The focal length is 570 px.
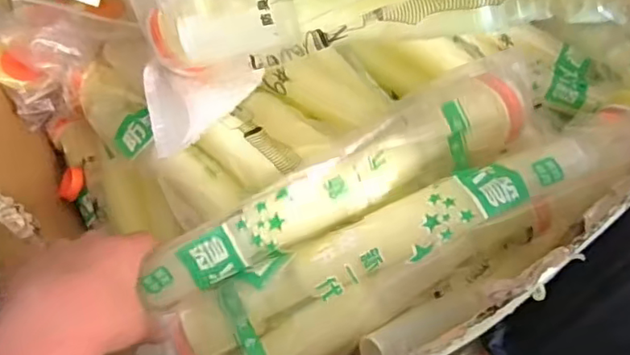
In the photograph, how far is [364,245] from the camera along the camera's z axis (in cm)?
41.0

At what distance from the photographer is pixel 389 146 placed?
42.9 cm

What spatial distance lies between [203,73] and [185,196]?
0.105 metres

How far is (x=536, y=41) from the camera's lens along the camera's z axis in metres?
0.597

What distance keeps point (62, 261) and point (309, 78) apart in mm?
305

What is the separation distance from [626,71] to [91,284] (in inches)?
20.69

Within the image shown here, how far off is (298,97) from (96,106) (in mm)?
194

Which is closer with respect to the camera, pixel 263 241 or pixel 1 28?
pixel 263 241

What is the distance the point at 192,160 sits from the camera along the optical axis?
0.492m

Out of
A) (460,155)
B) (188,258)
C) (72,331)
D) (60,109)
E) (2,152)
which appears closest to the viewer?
(72,331)

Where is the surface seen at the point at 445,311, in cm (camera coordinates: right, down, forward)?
(9.7, 10.0, 42.7)

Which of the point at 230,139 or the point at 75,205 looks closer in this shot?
the point at 230,139

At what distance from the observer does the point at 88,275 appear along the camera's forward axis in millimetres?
304

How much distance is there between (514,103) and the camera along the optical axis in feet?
1.578

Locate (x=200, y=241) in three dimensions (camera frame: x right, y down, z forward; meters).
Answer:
(-0.082, 0.045, 0.405)

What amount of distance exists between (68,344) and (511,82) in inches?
15.05

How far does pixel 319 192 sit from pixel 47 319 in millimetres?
198

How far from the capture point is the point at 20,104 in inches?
22.53

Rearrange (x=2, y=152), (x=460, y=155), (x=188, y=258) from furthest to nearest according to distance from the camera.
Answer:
(x=2, y=152) → (x=460, y=155) → (x=188, y=258)

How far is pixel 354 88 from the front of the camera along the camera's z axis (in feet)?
1.788

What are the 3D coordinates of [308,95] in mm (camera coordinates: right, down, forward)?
(-6, -77, 533)

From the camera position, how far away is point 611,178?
436mm

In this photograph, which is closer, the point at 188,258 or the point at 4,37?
the point at 188,258
